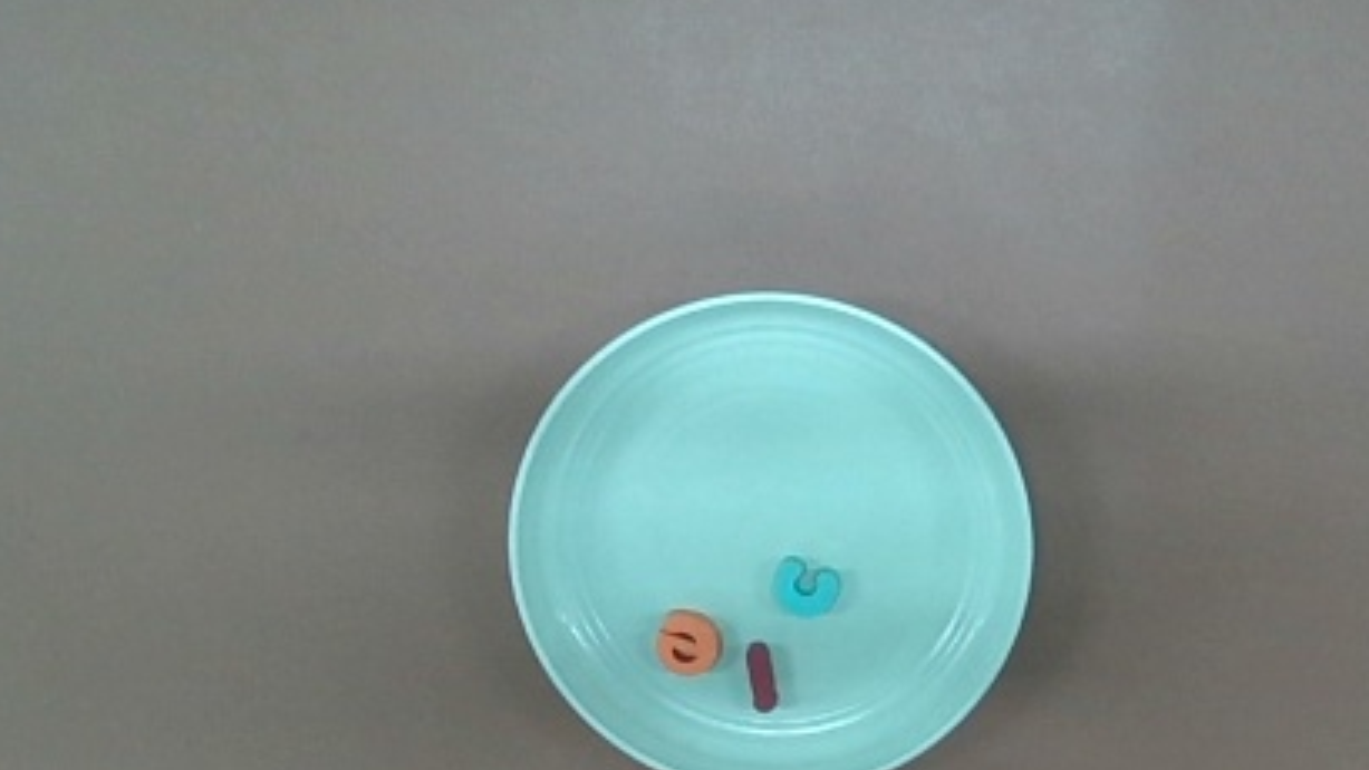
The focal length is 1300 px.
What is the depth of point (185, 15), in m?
0.466
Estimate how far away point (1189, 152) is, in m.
0.481
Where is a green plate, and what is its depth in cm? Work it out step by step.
Location: (754, 430)
Edge pixels: (510, 545), (1029, 545)
Apparent span = 1029 − 510 = 519 px
Physical span ≈ 19.6 cm
Depth = focal length × physical span / apparent span = 1300 × 19.6 / 519 = 49.1 cm
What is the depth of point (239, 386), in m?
0.497
